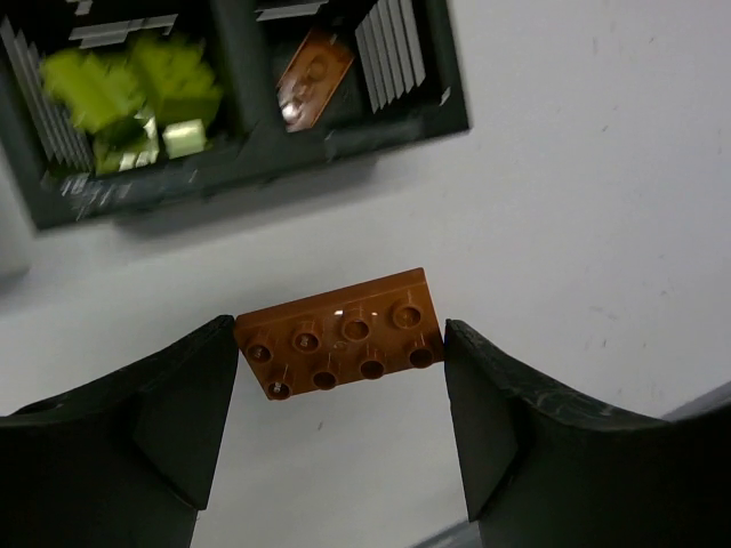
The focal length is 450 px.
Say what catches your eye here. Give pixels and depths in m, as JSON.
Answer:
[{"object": "flat brown-orange studded brick", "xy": [340, 340], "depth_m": 0.143}]

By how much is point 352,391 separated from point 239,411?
0.284 ft

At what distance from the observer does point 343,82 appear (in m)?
0.29

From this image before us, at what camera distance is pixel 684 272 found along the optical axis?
1.448 ft

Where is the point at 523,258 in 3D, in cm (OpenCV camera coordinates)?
(14.3, -1.7, 38.3)

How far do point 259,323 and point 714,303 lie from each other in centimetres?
51.2

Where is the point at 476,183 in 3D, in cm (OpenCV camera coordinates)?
(9.6, -7.6, 36.0)

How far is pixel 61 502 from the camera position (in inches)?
2.47

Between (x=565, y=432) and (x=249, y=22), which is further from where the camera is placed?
(x=249, y=22)

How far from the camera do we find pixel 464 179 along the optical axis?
35.6 centimetres

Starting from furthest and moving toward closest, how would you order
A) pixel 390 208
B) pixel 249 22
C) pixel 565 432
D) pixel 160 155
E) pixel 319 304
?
pixel 390 208 → pixel 160 155 → pixel 249 22 → pixel 319 304 → pixel 565 432

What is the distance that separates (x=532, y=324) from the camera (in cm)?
39.5

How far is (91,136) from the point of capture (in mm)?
239

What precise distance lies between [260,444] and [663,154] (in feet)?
1.44

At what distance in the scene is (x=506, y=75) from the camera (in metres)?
0.35

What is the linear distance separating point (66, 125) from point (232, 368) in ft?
0.49

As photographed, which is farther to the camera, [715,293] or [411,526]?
[715,293]

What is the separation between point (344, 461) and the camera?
14.07 inches
